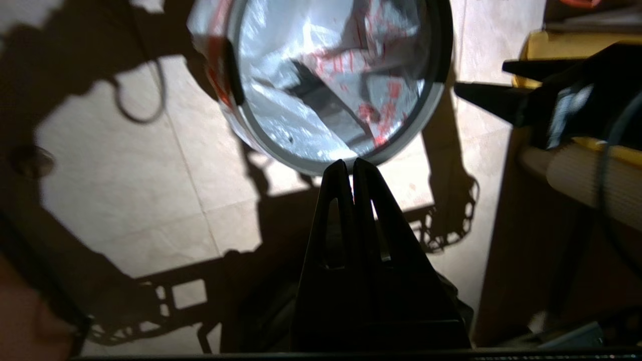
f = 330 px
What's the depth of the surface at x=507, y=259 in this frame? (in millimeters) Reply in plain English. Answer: Looking through the camera, the surface at x=507, y=259 is about 1094 millimeters away.
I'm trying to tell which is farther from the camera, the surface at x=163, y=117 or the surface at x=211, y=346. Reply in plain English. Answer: Ranking the surface at x=163, y=117 and the surface at x=211, y=346 by depth, the farther comes out as the surface at x=211, y=346.
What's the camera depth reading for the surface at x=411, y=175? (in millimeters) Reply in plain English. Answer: Along the camera's viewing axis, the surface at x=411, y=175 is 825 millimeters out.
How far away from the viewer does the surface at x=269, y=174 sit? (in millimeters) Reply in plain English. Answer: From where the picture was taken, the surface at x=269, y=174 is about 670 millimeters away.
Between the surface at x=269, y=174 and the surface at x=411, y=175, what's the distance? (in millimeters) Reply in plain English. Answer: Between the surface at x=269, y=174 and the surface at x=411, y=175, the distance is 371 millimeters.
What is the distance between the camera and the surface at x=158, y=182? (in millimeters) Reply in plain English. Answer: The surface at x=158, y=182 lies at roughly 603 millimeters from the camera.
